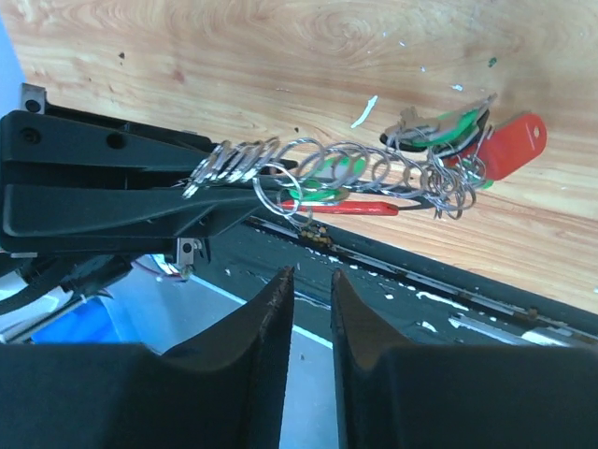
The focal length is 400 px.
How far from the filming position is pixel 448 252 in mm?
310

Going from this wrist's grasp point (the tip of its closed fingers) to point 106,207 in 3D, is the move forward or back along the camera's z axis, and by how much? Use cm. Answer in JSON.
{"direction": "forward", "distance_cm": 3.7}

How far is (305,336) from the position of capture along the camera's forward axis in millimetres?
482

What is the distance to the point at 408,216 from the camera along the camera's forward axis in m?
0.32

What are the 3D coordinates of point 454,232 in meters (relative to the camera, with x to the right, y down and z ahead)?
(0.119, 0.006, 0.299)

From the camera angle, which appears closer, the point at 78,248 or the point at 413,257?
the point at 78,248

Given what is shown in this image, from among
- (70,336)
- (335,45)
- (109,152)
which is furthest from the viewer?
(70,336)

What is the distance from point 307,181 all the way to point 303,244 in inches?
10.28

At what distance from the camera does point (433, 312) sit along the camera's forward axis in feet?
1.15

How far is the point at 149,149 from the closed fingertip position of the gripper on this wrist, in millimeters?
99

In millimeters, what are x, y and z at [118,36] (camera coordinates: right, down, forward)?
(-189, -198, 433)

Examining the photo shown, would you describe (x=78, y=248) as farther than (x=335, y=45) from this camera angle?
No

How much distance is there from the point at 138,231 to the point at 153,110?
0.29 metres

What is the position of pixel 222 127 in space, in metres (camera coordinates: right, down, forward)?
(-0.074, -0.095, 0.401)

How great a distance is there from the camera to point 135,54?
431 millimetres

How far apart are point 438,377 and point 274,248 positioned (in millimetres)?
414

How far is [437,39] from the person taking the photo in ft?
0.80

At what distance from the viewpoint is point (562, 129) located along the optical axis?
0.22 meters

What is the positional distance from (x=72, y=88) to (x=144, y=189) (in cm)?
44.0

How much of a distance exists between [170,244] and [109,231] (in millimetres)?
45

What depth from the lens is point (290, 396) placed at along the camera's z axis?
0.57 meters

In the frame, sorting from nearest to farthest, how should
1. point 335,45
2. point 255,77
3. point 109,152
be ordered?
point 109,152, point 335,45, point 255,77

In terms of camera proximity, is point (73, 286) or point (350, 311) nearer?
point (350, 311)

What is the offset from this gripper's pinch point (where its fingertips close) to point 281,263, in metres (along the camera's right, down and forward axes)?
(-0.023, 0.024, 0.297)

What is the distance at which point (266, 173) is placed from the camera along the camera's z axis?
17.1 centimetres

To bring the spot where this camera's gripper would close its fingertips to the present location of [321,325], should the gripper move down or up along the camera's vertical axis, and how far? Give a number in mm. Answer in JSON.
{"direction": "down", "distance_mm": 94}
